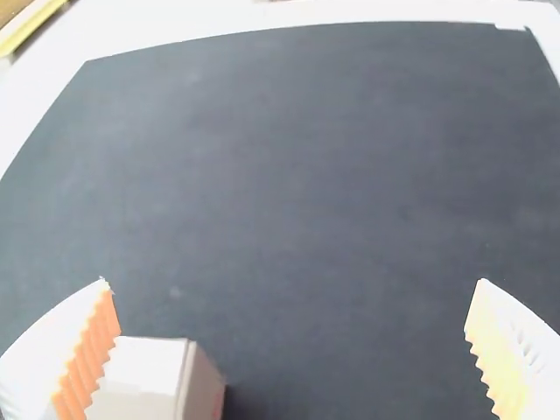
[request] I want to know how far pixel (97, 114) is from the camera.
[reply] 84 cm.
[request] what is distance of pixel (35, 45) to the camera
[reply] 132 cm.
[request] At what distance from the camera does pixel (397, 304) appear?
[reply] 47 cm.
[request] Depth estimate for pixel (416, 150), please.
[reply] 61 cm.
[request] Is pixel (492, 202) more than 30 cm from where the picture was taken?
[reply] Yes.
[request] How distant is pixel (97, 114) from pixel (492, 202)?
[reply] 71 cm.
